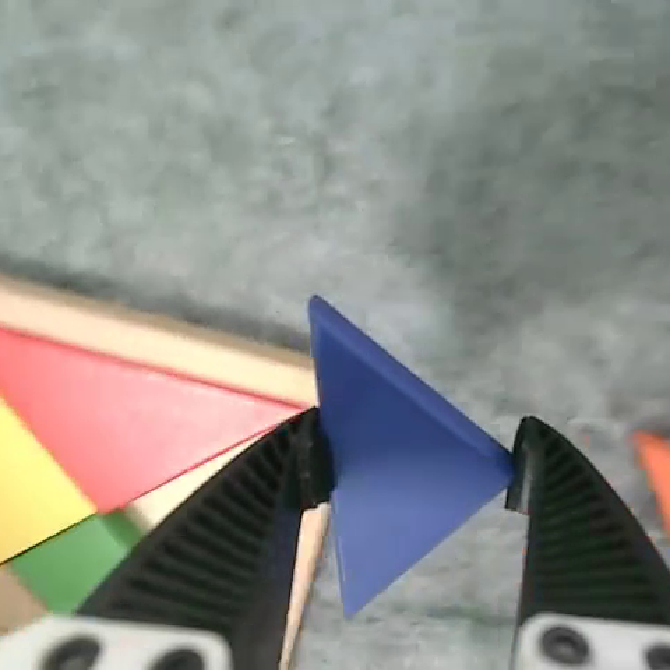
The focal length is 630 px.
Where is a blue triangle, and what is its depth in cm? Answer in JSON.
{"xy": [418, 468], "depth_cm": 11.6}
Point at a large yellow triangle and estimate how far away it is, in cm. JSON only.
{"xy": [7, 496], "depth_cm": 17.3}
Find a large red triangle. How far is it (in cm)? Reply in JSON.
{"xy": [126, 426], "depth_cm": 16.4}
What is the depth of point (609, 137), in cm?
14.4
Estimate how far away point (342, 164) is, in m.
0.149
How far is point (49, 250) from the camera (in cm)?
16.0
